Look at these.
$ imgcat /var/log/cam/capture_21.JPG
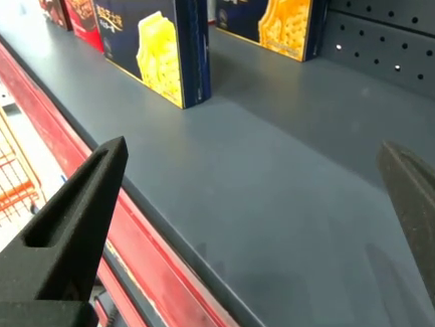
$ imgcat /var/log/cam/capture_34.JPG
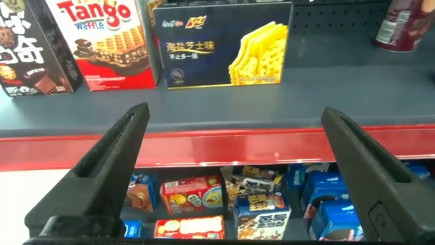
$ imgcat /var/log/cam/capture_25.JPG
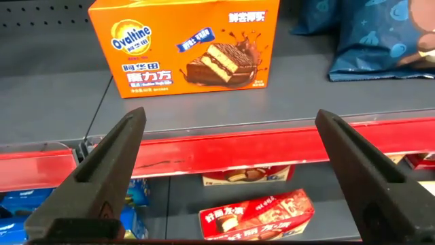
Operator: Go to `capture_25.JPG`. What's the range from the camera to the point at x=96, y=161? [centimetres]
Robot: 8.3 centimetres
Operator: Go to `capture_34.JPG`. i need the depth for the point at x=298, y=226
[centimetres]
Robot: 50.9 centimetres
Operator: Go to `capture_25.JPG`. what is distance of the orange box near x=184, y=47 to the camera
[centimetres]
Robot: 22.4 centimetres
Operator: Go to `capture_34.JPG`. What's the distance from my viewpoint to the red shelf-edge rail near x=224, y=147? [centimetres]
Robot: 23.0 centimetres
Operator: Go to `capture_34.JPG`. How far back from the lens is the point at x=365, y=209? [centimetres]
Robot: 8.5 centimetres
